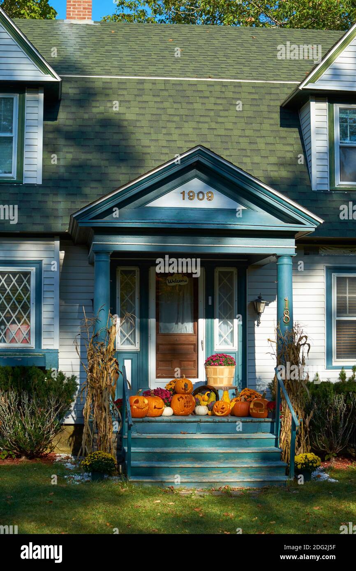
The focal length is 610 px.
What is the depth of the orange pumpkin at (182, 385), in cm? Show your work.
Edges: (174, 386), (193, 386)
Actual size ~ 30.9 cm
Size in the image = 193 - 174 = 19 px
Depth = focal length * actual size / size in the image = 610 * 30.9 / 19 = 992.1 cm
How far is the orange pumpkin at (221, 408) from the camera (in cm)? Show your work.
Edges: (212, 408), (230, 408)
Actual size ~ 29.2 cm
Size in the image = 230 - 212 = 18 px
Depth = focal length * actual size / size in the image = 610 * 29.2 / 18 = 989.6 cm
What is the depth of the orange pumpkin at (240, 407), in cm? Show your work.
Edges: (242, 396), (242, 417)
Actual size ~ 33.2 cm
Size in the image = 417 - 396 = 21 px
Depth = focal length * actual size / size in the image = 610 * 33.2 / 21 = 964.4 cm
